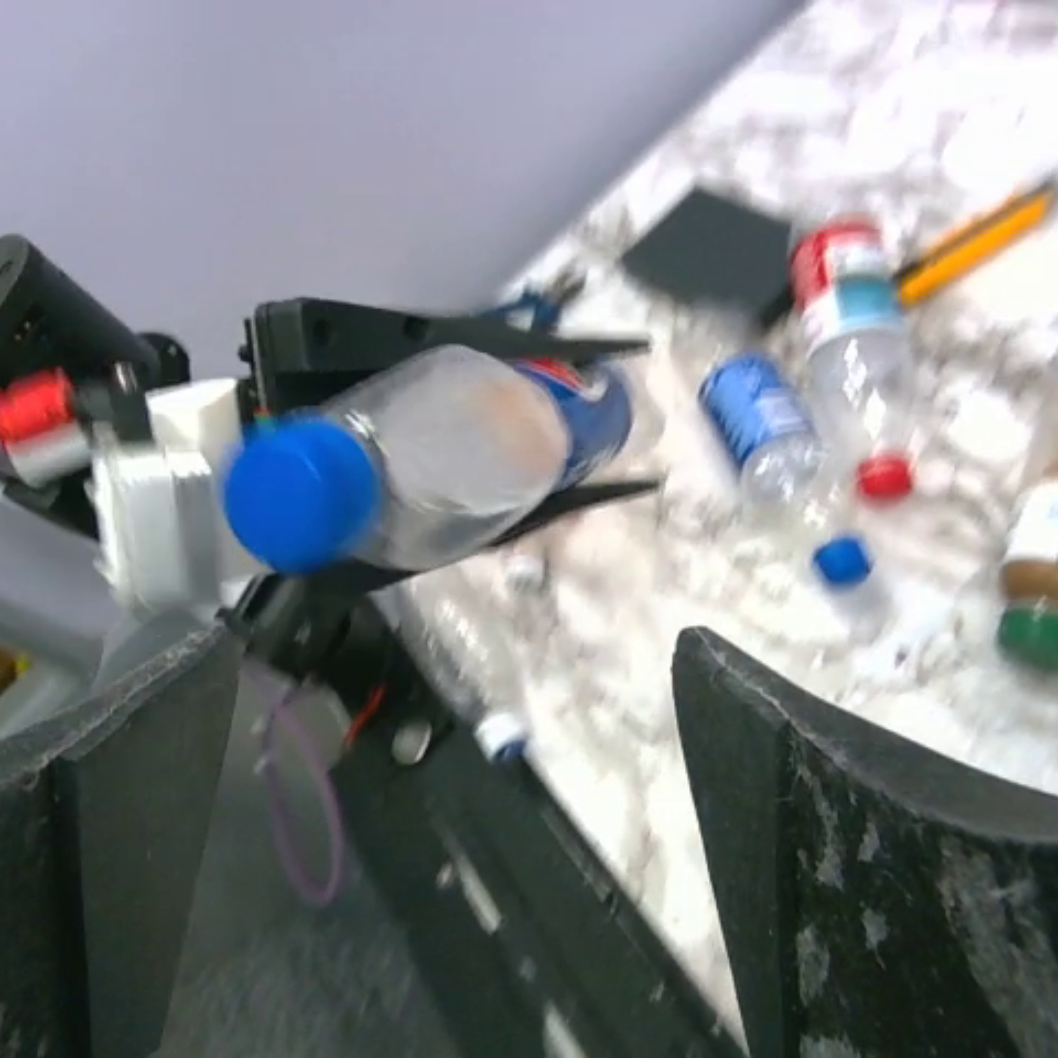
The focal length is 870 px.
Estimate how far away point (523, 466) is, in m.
0.222
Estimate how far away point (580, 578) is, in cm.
63.4
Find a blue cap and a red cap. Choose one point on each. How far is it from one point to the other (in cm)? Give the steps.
Blue cap: at (305, 483), depth: about 17.5 cm
Red cap: at (882, 474), depth: about 51.9 cm
Difference across the image: about 27.7 cm
Depth difference = 51.9 - 17.5 = 34.4 cm
Straight-line distance = sqrt(difference across the image^2 + depth difference^2) = sqrt(27.7^2 + 34.4^2) = 44.2 cm
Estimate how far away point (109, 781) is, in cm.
9.9
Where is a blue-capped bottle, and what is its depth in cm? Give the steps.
Position in the image: (430, 457)
Opposite edges: (390, 370), (470, 551)
Span in the image = sqrt((470 - 390)^2 + (551 - 370)^2) = 198 px
Physical span: about 5.0 cm
Depth = focal length * physical span / span in the image = 870 * 5.0 / 198 = 22.0 cm
